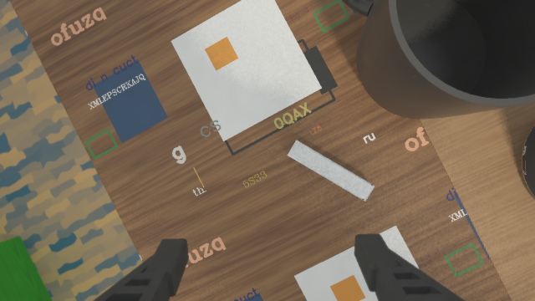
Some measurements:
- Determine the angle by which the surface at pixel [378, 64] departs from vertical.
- 1°
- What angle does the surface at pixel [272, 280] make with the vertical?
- 90°
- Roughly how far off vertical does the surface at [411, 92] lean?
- 1°
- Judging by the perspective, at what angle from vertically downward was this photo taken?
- 5°
